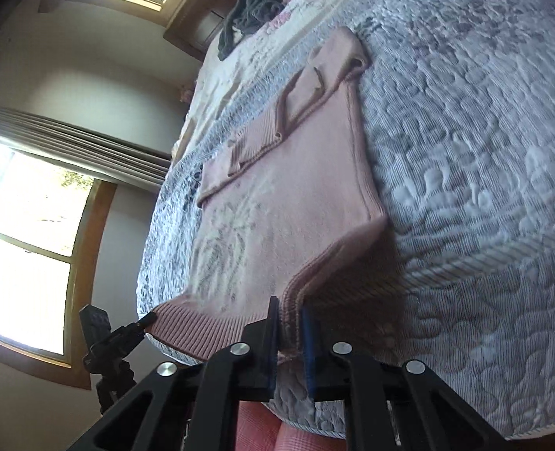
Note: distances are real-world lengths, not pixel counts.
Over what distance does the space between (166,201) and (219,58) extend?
960mm

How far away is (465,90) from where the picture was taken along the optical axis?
145 mm

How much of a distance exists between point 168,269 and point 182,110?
187.4 cm

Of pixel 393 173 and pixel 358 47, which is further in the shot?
pixel 358 47

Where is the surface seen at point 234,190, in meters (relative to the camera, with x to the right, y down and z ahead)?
(-0.089, -0.073, 0.482)

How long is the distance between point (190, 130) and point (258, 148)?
80.2 centimetres

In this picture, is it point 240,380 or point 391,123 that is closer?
point 240,380

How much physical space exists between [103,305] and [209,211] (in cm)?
130.2

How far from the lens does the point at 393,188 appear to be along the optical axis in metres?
0.194

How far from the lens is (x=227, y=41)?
1.067 metres

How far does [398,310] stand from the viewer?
16.5 centimetres

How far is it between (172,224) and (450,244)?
851 mm

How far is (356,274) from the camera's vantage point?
0.206m

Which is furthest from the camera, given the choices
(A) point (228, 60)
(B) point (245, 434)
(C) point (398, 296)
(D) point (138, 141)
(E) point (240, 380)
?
(D) point (138, 141)

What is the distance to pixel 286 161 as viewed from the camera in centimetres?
35.6

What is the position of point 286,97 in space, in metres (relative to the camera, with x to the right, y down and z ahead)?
(0.015, -0.249, 0.418)

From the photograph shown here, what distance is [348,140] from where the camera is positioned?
0.244 metres

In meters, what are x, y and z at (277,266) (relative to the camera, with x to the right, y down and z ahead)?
(0.000, 0.051, 0.293)

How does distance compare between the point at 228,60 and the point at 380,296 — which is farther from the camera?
the point at 228,60

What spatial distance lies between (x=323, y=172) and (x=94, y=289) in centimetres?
162.2

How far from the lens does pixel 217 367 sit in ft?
0.216

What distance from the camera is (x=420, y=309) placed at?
149 millimetres

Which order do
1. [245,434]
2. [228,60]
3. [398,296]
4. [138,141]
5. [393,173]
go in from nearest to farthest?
[398,296] → [393,173] → [245,434] → [228,60] → [138,141]
